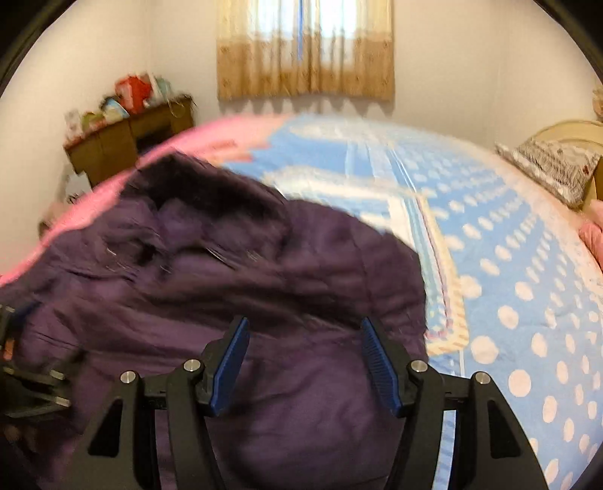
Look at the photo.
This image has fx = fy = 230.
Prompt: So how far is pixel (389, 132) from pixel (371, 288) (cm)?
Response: 83.8 cm

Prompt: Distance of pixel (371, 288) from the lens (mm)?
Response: 158 mm

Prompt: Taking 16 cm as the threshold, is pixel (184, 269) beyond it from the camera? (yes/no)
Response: yes

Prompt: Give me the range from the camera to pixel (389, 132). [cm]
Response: 75.6 cm

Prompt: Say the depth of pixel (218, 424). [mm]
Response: 106 mm

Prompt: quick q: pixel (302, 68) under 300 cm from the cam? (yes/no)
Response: yes

